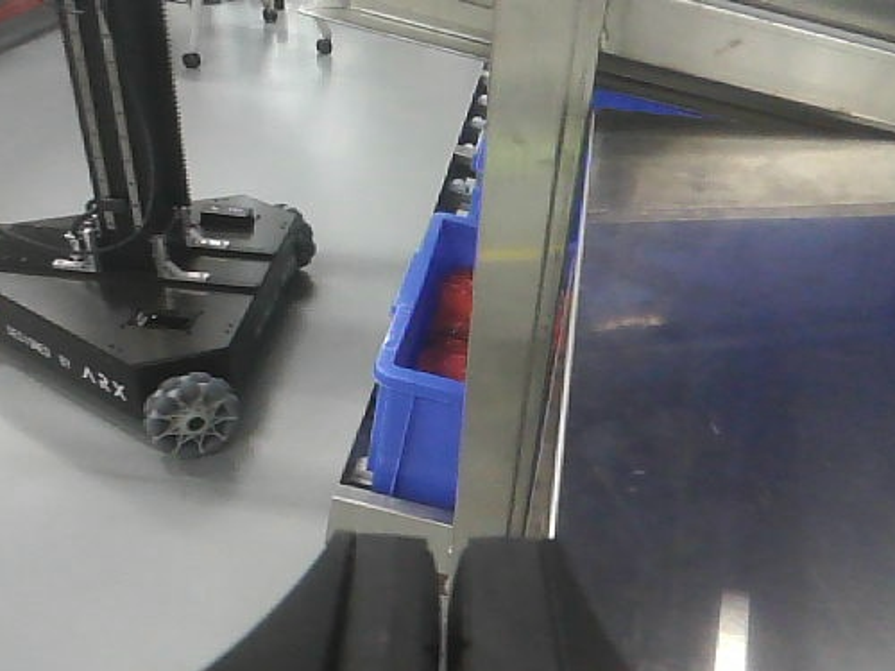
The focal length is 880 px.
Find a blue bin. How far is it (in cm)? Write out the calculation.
Pixel: (414, 451)
Endpoints: (409, 500), (432, 218)
Size in pixels = sqrt((432 - 409)**2 + (500 - 218)**2) = 283 px
Physical size ~ 27.8 cm
Depth = focal length * physical size / size in pixels = 880 * 27.8 / 283 = 86.4 cm
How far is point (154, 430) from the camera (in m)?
1.54
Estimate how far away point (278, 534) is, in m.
1.44
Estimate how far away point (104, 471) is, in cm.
150.1
